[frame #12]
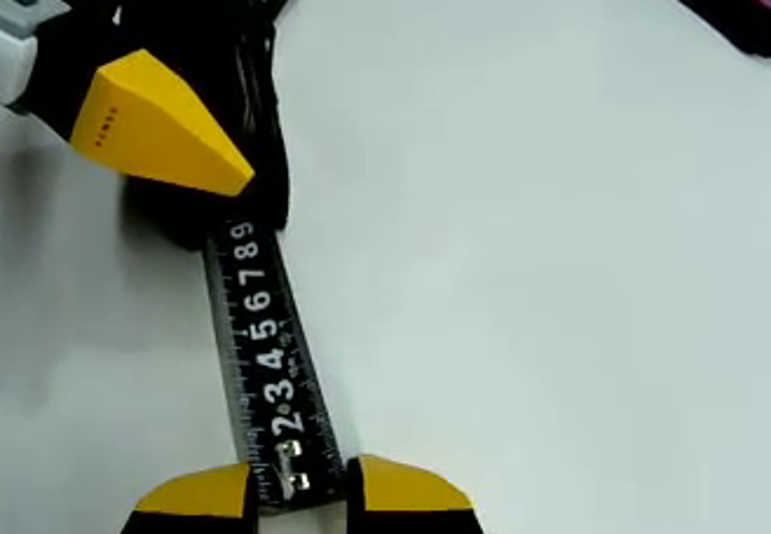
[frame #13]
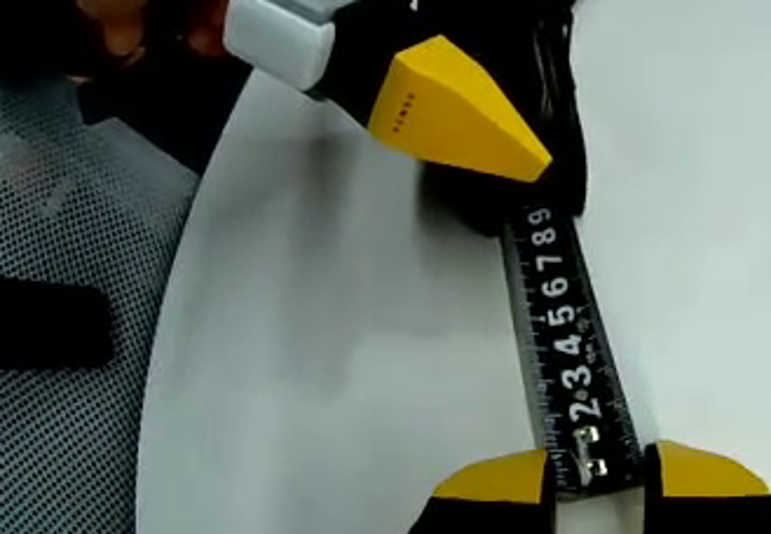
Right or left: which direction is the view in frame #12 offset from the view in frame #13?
right
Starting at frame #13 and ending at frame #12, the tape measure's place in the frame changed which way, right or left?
left
